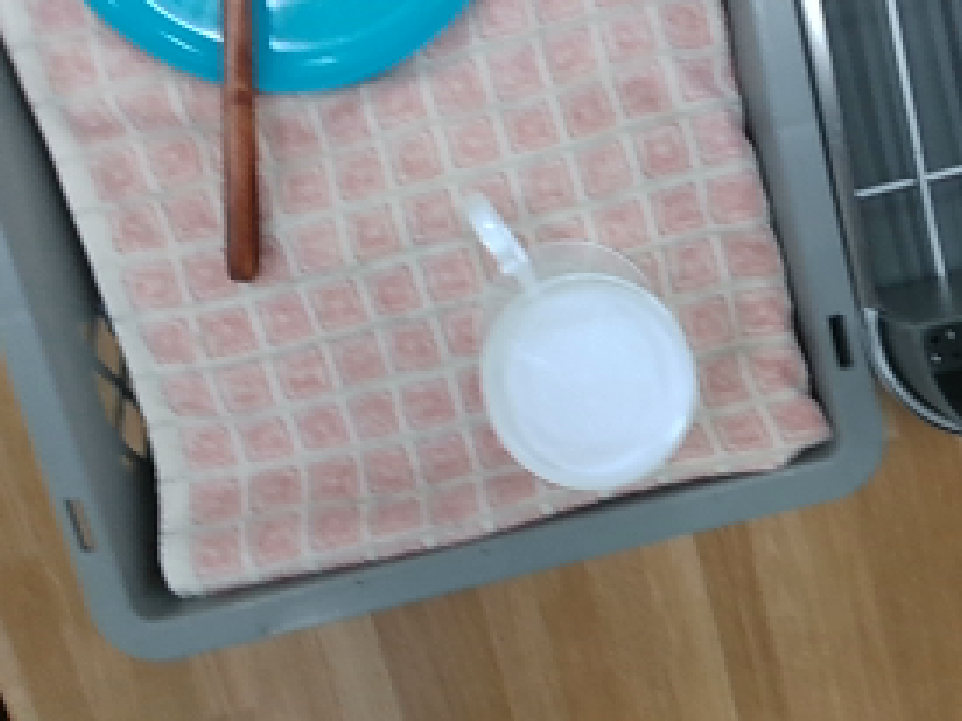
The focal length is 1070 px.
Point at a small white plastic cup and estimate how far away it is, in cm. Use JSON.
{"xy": [585, 362], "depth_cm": 32.9}
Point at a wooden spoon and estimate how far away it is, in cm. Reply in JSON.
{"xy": [243, 148], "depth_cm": 37.9}
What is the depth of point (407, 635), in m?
0.523
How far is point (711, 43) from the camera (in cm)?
38.6
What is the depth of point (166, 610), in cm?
39.8
